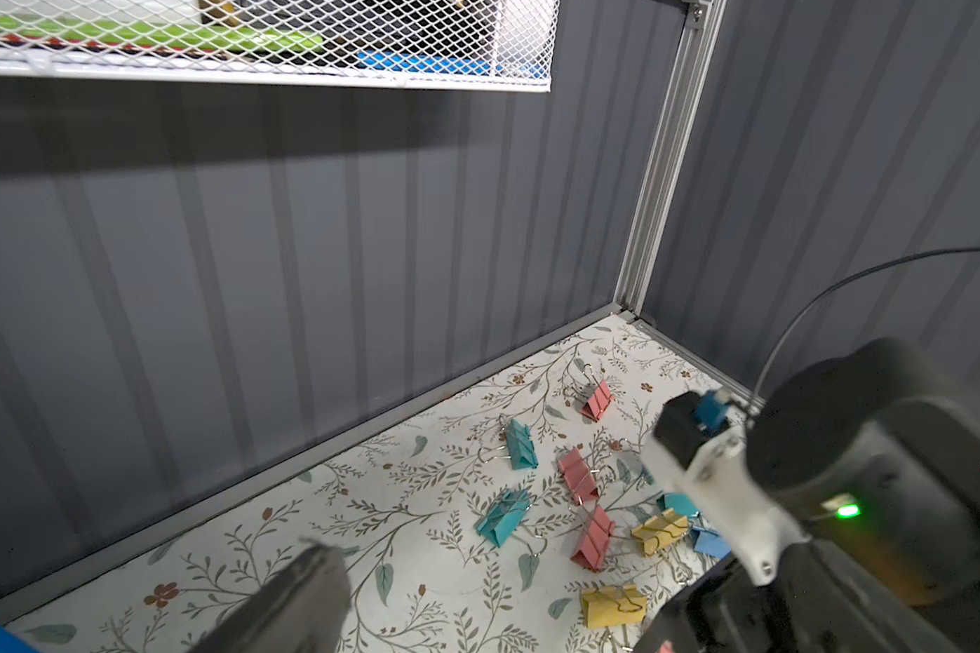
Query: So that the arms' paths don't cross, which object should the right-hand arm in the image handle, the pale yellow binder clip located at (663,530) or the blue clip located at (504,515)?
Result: the pale yellow binder clip
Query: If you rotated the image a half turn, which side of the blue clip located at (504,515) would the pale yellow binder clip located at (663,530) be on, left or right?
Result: left
